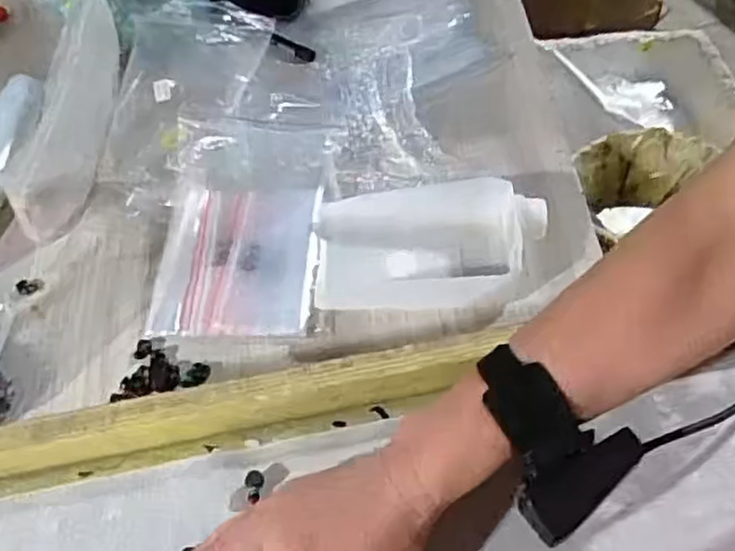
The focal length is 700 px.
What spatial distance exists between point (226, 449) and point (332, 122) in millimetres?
360

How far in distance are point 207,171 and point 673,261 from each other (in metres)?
0.441

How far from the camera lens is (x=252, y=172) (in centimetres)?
66.2

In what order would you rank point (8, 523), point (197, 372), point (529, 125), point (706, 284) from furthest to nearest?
point (529, 125), point (197, 372), point (8, 523), point (706, 284)

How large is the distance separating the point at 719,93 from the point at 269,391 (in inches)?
53.18

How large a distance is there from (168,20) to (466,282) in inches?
17.15

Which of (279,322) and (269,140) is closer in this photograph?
(279,322)

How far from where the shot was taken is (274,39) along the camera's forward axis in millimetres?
758

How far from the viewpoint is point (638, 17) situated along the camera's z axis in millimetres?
1760

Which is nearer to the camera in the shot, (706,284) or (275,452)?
(706,284)

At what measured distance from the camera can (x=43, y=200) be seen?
618 millimetres

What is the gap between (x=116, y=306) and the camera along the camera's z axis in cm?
62.3

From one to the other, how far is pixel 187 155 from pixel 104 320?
6.69 inches

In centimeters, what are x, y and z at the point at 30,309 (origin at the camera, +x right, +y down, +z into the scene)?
(-29.8, 3.0, 62.1)

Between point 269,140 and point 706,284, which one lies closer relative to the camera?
point 706,284

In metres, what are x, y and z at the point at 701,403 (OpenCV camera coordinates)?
(0.211, 0.081, 0.445)

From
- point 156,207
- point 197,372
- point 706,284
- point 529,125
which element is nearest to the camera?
point 706,284

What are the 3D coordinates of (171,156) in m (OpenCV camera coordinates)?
(-0.186, -0.113, 0.667)

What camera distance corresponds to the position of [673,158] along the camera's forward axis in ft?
2.417

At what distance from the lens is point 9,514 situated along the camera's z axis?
433mm

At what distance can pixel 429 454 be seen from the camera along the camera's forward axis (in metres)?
0.371

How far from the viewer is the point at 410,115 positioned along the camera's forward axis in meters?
0.702

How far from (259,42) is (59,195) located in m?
0.259
